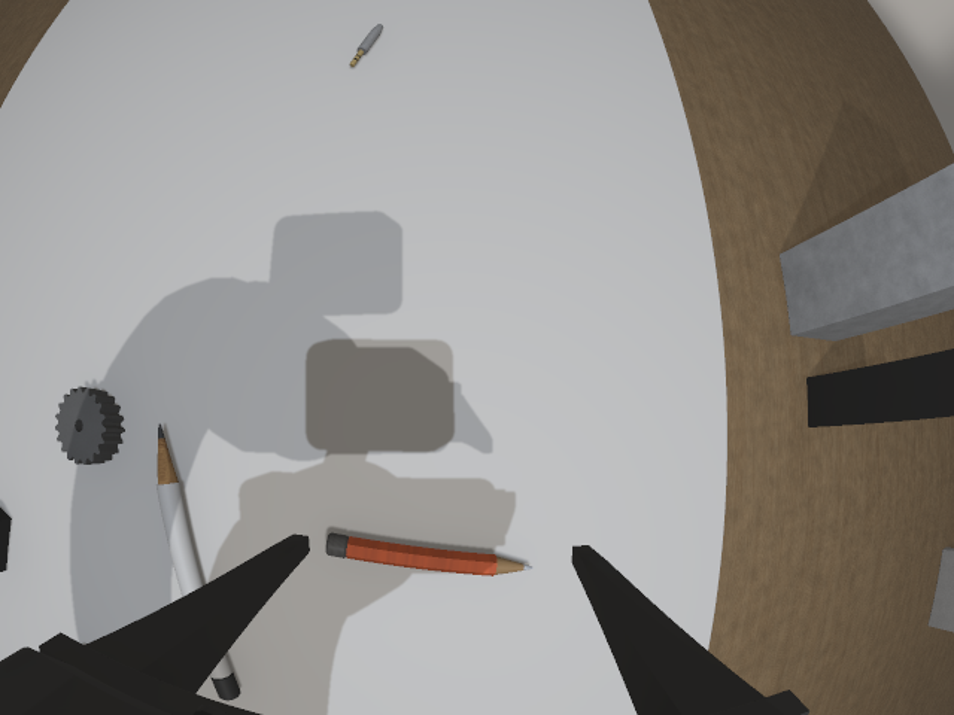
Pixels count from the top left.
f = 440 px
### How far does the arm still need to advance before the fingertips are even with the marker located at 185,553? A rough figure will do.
Still 5 cm.

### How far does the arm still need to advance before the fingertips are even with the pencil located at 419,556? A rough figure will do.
Still 6 cm.

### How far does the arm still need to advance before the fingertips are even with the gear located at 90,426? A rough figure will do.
Still 4 cm.

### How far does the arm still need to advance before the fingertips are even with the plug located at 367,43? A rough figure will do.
Still 10 cm.

